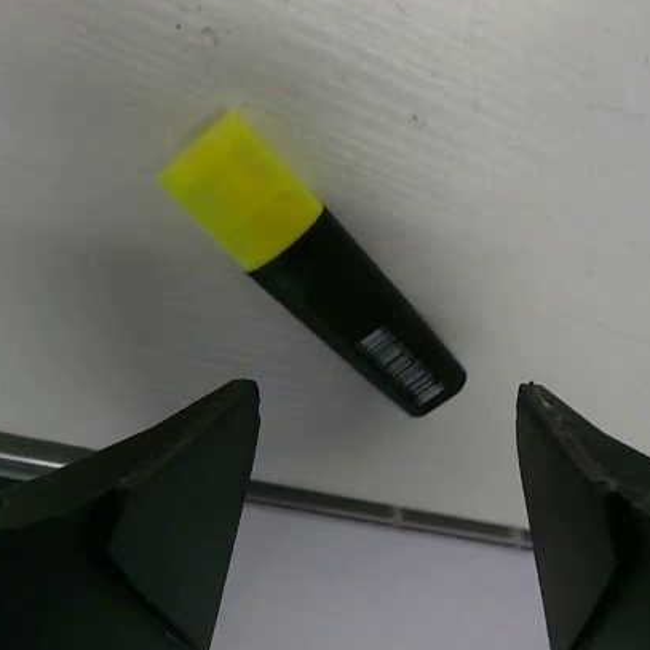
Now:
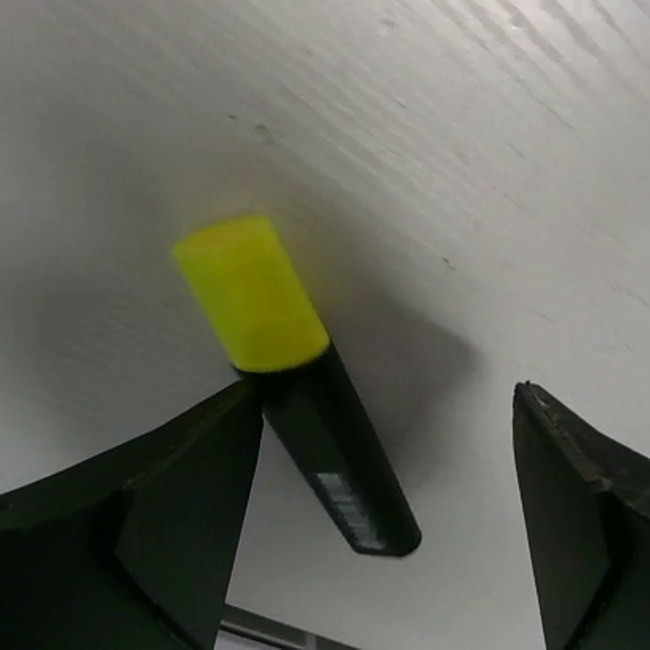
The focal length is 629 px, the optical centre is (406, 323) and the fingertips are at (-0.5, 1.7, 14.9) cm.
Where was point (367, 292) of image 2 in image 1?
[346, 159]
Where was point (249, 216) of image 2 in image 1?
[222, 117]
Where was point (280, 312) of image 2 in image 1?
[264, 194]
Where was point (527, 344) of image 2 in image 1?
[519, 181]
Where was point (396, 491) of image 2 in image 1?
[426, 331]
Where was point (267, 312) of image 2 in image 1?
[253, 200]
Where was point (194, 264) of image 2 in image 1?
[178, 179]
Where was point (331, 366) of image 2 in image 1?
[330, 226]
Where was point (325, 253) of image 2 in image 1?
[297, 132]
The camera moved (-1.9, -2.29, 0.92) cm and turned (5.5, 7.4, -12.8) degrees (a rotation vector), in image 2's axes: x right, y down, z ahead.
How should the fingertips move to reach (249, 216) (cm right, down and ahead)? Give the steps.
Match in image 1: (222, 117)
Lens distortion: small
With the camera's turn undone = (222, 117) rotated by (-5.5, -7.4, 12.8) degrees = (183, 130)
Parallax in y = 130 - 216 = -86 px
Pixels from centre = 130 - 323 = -193 px
Depth = (focal length * move down - pixels from centre * move ahead) / parallax = (629 * (-2.29) - (-193) * 0.92) / (-86) = (-1440.41 - (-177.56)) / (-86) = -1262.85 / (-86) = 14.7 cm
Right of the camera = (x - centre x) * depth / focal length = (249 - 406) * 14.7 / 629 = -3.7 cm
Down from the camera = (y - centre y) * depth / focal length = (216 - 323) * 14.7 / 629 = -2.5 cm
From the fingertips = (right, down, depth) - fingertips = (-3.7, -2.5, 14.7) - (-0.5, 1.7, 14.9) = (-3.2, -4.2, -0.2) cm
Between the fingers? no
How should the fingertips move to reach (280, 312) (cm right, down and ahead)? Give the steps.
Match in image 1: (264, 194)
Lens distortion: small
With the camera's turn undone = (264, 194) rotated by (-5.5, -7.4, 12.8) degrees = (206, 214)
Parallax in y = 214 - 312 = -98 px
Pixels from centre = 214 - 323 = -109 px
Depth = (focal length * move down - pixels from centre * move ahead) / parallax = (629 * (-2.29) - (-109) * 0.92) / (-98) = (-1440.41 - (-100.28)) / (-98) = -1340.13 / (-98) = 13.7 cm
Right of the camera = (x - centre x) * depth / focal length = (280 - 406) * 13.7 / 629 = -2.7 cm
Down from the camera = (y - centre y) * depth / focal length = (312 - 323) * 13.7 / 629 = -0.2 cm
From the fingertips = (right, down, depth) - fingertips = (-2.7, -0.2, 13.7) - (-0.5, 1.7, 14.9) = (-2.2, -1.9, -1.2) cm
Between the fingers? no
